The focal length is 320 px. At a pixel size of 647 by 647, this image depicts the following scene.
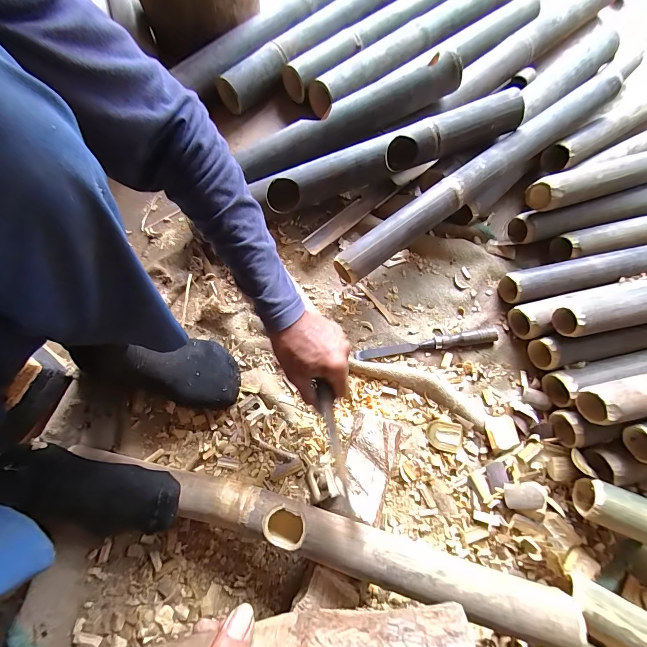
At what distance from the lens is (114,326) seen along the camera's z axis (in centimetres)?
31.4

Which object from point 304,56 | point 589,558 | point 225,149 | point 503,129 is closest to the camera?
point 225,149

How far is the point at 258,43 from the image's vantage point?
2.118 ft

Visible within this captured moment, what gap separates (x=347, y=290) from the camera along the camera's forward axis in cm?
58.0

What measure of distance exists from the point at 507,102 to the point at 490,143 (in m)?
0.062

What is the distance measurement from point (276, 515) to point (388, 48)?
93.5 centimetres

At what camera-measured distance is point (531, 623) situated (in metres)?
0.332

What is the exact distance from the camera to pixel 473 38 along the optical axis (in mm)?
757

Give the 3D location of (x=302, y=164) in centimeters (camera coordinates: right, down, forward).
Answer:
(-3.6, -27.6, 55.2)

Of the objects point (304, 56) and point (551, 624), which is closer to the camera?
point (551, 624)

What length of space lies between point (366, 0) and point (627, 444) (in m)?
0.987

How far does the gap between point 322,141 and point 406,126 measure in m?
0.151

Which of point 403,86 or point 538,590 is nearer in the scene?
point 538,590

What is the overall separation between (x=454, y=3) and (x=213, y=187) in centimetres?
86.5

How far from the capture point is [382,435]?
0.445 metres

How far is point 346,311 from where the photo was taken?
56.8 cm

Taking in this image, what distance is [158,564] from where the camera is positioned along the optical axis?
436 millimetres

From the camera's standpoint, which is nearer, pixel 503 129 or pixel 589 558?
pixel 589 558

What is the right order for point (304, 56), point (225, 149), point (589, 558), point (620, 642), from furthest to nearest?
point (304, 56)
point (589, 558)
point (620, 642)
point (225, 149)

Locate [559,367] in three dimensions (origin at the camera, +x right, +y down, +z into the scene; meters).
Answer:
(0.379, 0.072, 0.512)

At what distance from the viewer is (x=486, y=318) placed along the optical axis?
1.868 feet

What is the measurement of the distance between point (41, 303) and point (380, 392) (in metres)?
0.442

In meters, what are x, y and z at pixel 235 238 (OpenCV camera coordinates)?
(-0.096, -0.092, 0.343)
